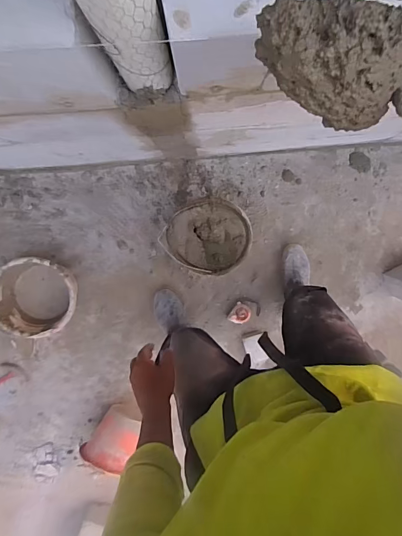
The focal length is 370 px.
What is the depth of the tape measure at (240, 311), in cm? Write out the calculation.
Edges: (246, 304), (235, 324)
True size ≈ 8.1 cm
Size in pixels = √((246 - 235)² + (324 - 304)²) = 23 px
Distance from the camera = focal length × true size / size in pixels = 370 × 8.1 / 23 = 130.3 cm
